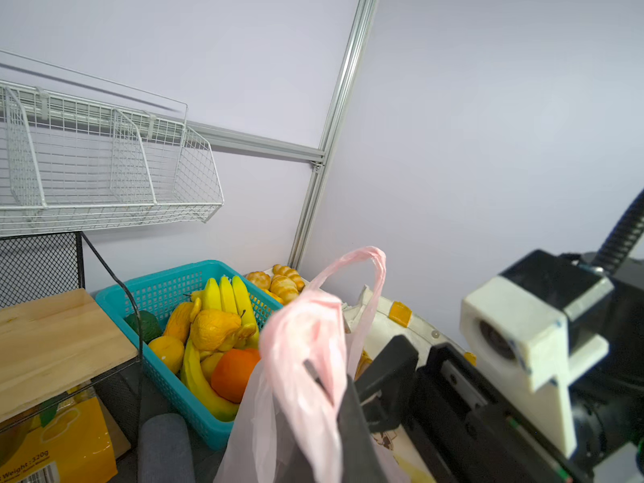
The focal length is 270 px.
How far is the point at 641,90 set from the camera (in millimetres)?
477

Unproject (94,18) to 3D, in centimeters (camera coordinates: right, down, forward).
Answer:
(-30.8, -28.3, 36.9)

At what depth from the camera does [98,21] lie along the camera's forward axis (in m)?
0.372

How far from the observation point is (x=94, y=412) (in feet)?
1.085

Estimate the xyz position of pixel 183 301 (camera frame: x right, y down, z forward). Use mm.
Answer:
(-316, 127, 626)

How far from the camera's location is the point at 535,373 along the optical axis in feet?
0.321

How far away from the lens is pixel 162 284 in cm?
58.1

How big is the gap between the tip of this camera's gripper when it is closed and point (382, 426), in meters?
0.099

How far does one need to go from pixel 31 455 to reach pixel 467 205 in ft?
2.670

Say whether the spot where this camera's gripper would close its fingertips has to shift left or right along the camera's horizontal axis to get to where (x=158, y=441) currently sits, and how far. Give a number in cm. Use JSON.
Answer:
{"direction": "left", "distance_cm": 4.1}

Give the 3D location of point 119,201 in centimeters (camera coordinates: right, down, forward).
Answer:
(-36.0, -6.8, 48.7)

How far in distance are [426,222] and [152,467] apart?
0.739 metres

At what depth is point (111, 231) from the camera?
51.2 centimetres

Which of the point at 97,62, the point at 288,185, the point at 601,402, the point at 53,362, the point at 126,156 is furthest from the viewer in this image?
the point at 288,185

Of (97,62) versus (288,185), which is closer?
(97,62)

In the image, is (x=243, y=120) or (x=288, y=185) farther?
(x=288, y=185)

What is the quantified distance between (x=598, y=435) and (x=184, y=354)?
519 mm

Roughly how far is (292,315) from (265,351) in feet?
0.037

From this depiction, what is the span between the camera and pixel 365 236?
0.832 m

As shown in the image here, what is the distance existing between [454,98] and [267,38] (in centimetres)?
45.2

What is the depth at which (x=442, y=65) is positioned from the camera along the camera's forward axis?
65.6 centimetres

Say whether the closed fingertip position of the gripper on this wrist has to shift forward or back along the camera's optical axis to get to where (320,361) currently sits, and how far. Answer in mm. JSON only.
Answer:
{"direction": "back", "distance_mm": 17}

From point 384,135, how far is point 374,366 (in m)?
0.704

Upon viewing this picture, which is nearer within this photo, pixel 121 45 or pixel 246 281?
pixel 121 45

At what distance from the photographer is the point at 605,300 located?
0.335 ft

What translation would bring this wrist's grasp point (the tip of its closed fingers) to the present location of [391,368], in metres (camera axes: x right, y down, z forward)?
(0.041, 0.021, 0.067)

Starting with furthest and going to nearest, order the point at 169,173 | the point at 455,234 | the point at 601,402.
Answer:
1. the point at 455,234
2. the point at 169,173
3. the point at 601,402
